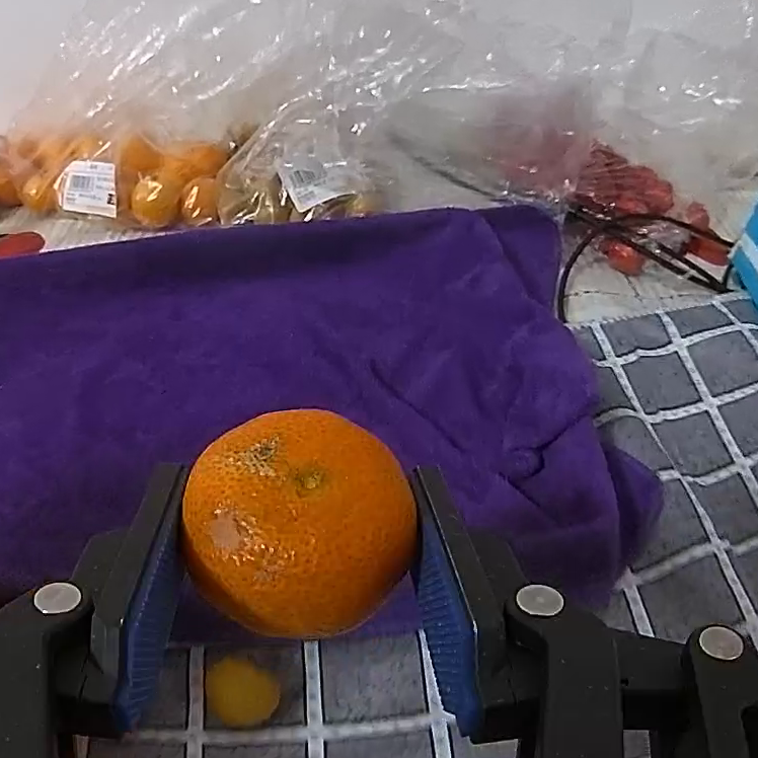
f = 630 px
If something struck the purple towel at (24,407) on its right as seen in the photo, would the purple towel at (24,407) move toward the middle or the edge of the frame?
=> The edge.
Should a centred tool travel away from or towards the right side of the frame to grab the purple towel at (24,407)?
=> Away from.
